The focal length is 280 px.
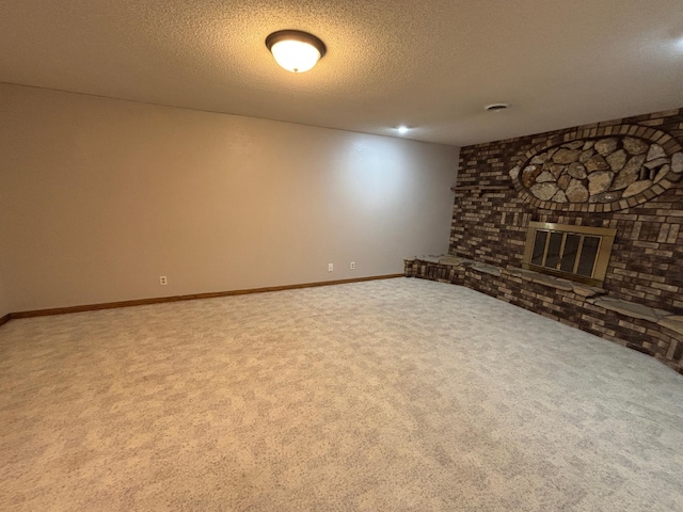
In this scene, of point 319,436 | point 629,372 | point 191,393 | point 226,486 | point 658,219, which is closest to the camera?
point 226,486

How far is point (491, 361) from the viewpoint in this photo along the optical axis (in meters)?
2.51

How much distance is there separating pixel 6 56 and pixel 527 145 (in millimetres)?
5671

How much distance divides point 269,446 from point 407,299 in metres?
2.86

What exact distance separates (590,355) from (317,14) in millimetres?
3611

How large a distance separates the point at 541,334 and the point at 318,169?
3498 mm

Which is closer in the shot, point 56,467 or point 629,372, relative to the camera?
point 56,467

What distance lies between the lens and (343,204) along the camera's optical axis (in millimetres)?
4418

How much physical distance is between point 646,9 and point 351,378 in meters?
2.73

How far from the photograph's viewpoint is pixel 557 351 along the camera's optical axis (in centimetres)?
274

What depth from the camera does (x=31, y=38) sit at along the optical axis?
189cm

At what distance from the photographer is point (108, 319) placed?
302 cm

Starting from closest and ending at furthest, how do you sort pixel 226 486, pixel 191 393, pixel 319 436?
pixel 226 486 < pixel 319 436 < pixel 191 393

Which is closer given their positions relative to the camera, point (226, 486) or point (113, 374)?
point (226, 486)

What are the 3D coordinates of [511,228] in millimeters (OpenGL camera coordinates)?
(2693, 431, -4438)

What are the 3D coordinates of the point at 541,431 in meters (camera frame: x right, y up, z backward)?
(1.25, -1.09, -1.75)

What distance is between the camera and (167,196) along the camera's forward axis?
340 centimetres

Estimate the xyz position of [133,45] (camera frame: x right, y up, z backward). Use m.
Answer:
(-1.44, 1.46, -1.95)

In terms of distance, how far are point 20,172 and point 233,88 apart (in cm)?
232

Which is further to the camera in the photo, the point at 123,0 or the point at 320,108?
the point at 320,108

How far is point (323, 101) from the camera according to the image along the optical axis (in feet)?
9.68

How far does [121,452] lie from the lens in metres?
1.48

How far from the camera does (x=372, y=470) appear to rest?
56.5 inches
